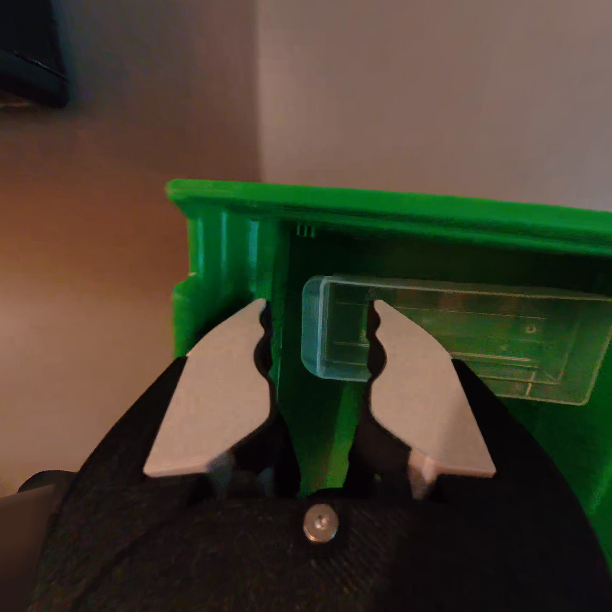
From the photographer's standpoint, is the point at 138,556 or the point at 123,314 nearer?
the point at 138,556

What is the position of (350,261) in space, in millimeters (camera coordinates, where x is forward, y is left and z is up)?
(186, -29, 28)

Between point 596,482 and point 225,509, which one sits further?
point 596,482

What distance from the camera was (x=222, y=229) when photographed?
0.367 feet

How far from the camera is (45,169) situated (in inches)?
8.24

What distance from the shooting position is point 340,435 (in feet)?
0.716

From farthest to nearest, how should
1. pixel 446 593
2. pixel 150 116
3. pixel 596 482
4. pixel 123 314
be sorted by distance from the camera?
pixel 123 314 > pixel 150 116 > pixel 596 482 > pixel 446 593

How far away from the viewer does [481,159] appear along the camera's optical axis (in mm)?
161

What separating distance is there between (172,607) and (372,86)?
8.23 inches

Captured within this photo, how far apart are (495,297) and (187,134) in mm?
207

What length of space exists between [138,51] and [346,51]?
119mm

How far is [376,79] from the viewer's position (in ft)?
0.529

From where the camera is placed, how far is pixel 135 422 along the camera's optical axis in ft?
0.237

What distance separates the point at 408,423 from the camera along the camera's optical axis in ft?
0.227

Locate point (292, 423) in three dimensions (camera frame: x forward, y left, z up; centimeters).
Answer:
(22.3, 1.0, -9.2)

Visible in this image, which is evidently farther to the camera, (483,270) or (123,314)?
(123,314)

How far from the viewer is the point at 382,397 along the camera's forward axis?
76 mm

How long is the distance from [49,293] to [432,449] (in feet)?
0.935

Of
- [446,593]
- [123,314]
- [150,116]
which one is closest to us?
[446,593]

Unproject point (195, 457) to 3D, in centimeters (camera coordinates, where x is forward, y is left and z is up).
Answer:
(6.3, 2.4, -3.3)

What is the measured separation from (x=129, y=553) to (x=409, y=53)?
0.218 meters

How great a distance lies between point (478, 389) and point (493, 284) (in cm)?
11.5

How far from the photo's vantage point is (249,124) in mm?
179
